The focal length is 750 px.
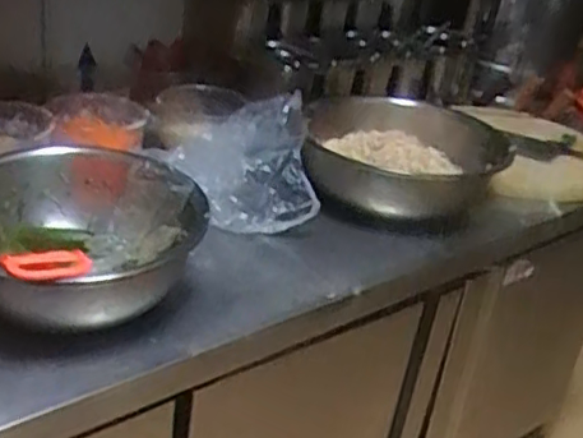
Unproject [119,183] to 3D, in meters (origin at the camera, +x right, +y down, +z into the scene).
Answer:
(-0.244, -0.051, 1.047)

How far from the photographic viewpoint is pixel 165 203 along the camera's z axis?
40.37 inches

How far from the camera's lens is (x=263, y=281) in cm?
118.8

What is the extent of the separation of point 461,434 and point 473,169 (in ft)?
2.250

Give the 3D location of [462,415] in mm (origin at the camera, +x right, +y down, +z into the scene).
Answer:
(396, 456, 1753)

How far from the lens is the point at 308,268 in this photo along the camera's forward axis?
1.184 metres

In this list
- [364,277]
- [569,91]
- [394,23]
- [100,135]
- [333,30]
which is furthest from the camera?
[569,91]

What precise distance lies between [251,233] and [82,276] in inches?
16.02

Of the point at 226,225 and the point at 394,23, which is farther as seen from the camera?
the point at 394,23

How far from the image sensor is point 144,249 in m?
1.034

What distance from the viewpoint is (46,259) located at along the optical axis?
818 millimetres

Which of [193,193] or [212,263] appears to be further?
[212,263]

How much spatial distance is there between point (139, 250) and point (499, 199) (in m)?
0.774

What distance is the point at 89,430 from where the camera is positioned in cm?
84.0

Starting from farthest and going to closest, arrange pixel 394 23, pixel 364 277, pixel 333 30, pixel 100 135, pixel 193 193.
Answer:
pixel 394 23 > pixel 333 30 > pixel 100 135 > pixel 364 277 > pixel 193 193

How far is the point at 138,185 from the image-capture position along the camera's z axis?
103.9 centimetres

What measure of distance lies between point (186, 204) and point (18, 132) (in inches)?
17.32

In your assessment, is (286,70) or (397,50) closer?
(286,70)

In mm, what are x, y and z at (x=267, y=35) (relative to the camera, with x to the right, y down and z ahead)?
(-53, -401, 1629)

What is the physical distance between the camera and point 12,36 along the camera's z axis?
57.82 inches

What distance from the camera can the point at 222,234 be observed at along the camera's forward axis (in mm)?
1181

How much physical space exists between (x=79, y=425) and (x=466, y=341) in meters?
0.989

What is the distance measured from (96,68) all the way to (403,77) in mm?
784
